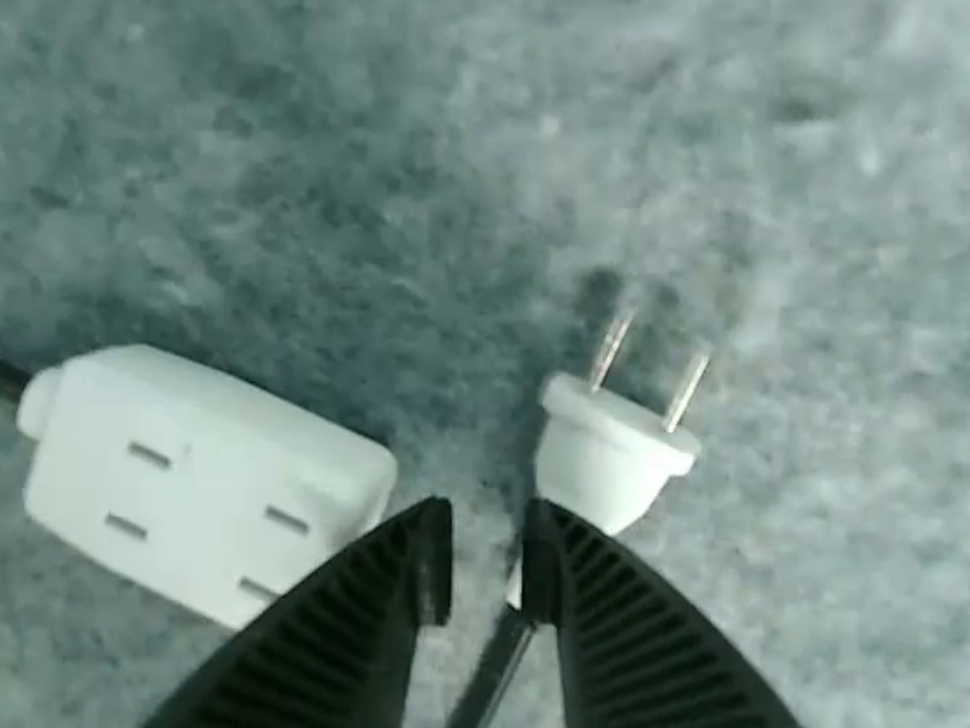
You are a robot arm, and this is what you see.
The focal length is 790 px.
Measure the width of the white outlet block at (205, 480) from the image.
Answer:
3.2 centimeters
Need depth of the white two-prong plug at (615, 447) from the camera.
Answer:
11.5 centimeters
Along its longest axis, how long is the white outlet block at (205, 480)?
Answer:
5.2 centimeters
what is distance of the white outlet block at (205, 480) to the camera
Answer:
11.1 centimeters
